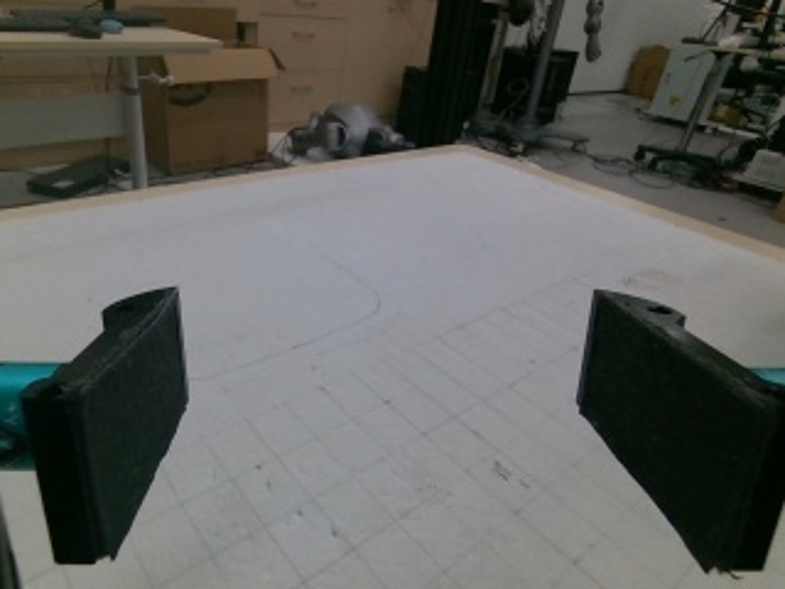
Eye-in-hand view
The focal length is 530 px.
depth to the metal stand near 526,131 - 341.4 cm.
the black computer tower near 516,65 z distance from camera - 362.9 cm.
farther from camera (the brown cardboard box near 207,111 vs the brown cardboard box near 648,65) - The brown cardboard box near 648,65.
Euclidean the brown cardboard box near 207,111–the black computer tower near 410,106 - 132.6 cm.
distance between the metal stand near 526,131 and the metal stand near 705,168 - 103.1 cm.
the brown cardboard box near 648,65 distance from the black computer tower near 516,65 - 205.3 cm.
